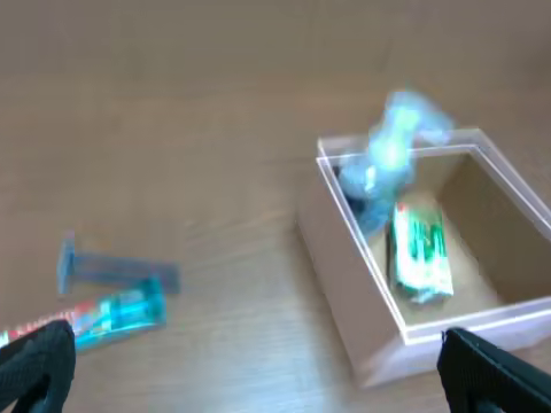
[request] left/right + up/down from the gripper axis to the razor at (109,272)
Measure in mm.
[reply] 146 mm left, 143 mm down
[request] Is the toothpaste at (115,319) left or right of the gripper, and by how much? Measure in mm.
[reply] 129 mm left
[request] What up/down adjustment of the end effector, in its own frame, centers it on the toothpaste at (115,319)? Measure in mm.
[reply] 163 mm down
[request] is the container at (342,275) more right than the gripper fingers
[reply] yes
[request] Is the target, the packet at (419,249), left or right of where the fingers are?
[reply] right
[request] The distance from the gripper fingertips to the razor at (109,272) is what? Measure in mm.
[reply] 303 mm
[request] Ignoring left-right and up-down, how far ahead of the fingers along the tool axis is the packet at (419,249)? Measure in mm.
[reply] 253 mm
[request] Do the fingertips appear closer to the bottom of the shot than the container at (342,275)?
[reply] yes
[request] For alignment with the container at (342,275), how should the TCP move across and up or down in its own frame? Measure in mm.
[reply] 72 mm right, 125 mm down
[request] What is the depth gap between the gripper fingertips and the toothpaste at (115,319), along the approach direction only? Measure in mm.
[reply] 182 mm
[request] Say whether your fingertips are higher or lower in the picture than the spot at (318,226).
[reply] lower
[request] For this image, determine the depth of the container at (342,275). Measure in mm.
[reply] 326 mm
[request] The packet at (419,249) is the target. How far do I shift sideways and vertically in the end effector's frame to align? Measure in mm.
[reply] 163 mm right, 134 mm down
